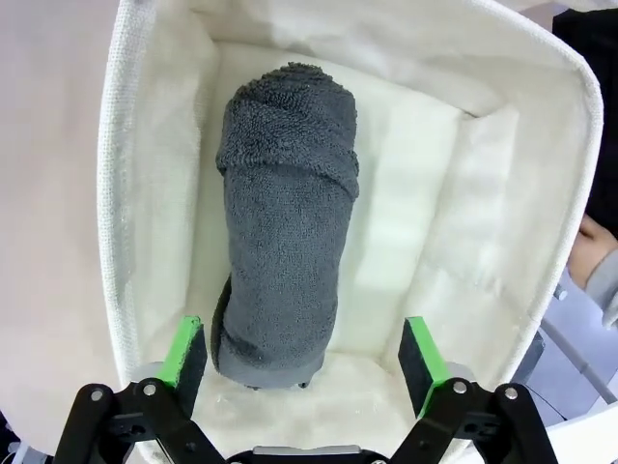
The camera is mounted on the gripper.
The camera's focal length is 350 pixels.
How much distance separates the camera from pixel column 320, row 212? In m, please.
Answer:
0.183
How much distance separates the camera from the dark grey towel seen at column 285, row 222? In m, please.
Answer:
0.179
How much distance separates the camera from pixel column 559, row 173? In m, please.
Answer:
0.154
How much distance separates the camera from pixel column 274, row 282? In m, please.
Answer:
0.192
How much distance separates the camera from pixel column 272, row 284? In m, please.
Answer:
0.193
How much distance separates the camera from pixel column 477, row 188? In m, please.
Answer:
0.224
